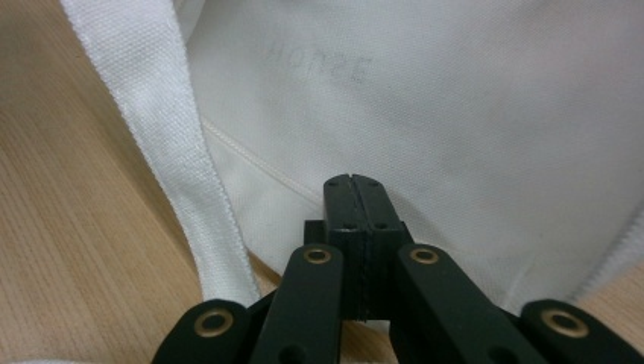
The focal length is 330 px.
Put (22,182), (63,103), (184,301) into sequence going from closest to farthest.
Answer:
(184,301) → (22,182) → (63,103)

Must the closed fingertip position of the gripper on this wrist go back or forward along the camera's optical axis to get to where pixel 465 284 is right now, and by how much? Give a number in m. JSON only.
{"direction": "back", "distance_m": 0.053}

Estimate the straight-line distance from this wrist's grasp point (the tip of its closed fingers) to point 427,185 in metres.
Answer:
0.03

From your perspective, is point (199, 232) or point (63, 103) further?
point (63, 103)

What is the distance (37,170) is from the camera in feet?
0.42

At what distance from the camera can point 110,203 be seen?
12.2cm

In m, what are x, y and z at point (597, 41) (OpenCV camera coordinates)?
(0.080, -0.041, 0.095)

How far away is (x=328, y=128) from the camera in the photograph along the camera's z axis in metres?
0.13

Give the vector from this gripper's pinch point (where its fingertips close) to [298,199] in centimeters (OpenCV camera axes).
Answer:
(-1.7, 0.0, 1.1)

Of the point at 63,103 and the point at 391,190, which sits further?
the point at 63,103

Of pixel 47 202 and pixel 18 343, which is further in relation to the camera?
pixel 47 202

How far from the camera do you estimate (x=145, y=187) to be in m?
0.13

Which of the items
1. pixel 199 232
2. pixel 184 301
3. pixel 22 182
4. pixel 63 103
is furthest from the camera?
pixel 63 103

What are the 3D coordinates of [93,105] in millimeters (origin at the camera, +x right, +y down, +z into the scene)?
(-102, -34, 146)

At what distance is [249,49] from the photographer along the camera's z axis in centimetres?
14.8

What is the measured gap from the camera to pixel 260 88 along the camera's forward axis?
0.473ft

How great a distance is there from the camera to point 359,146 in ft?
0.41

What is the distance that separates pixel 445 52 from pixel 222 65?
3.74 inches

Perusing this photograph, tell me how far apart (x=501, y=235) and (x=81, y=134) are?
0.16 meters

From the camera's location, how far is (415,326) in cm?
6.0

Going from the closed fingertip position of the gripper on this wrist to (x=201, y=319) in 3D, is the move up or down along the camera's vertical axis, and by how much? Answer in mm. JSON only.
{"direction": "down", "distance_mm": 17}

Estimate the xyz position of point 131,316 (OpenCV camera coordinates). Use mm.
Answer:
(-59, 42, 102)

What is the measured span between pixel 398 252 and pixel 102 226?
0.11 m

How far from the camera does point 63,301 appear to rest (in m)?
0.10

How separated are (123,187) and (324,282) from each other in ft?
0.33

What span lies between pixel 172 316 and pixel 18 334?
0.148ft

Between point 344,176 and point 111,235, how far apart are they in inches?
3.33
